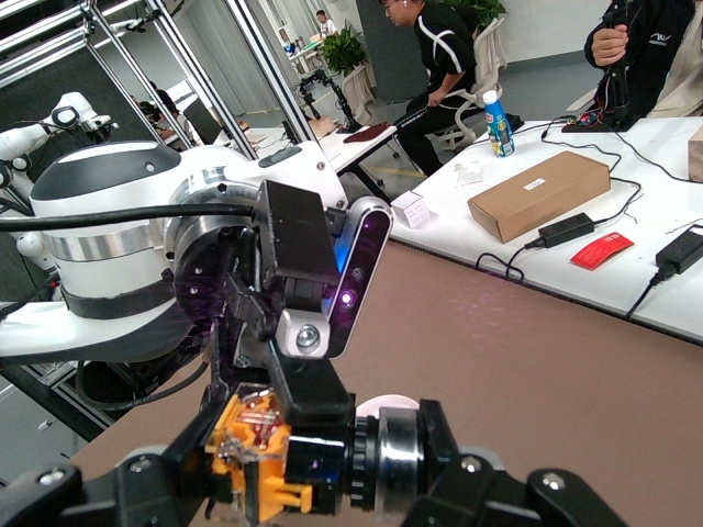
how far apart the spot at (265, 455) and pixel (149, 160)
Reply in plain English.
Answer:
The actual distance between the spot at (265, 455) and pixel (149, 160) is close to 19.6 cm.
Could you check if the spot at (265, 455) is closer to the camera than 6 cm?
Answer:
nope
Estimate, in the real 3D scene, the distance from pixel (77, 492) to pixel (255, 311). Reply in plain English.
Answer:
The Euclidean distance from pixel (77, 492) to pixel (255, 311) measures 7.3 cm.
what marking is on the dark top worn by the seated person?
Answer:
it has white stripes or lines on it.
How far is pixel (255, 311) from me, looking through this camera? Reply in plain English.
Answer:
The distance from the camera to pixel (255, 311) is 15.5 cm.
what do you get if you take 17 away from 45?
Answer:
28
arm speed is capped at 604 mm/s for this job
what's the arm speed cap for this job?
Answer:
the arm speed is capped at 604 mm/s.
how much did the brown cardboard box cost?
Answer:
can't tell from the photo
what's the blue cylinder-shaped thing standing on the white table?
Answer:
it looks like a spray can or bottle with a white top.
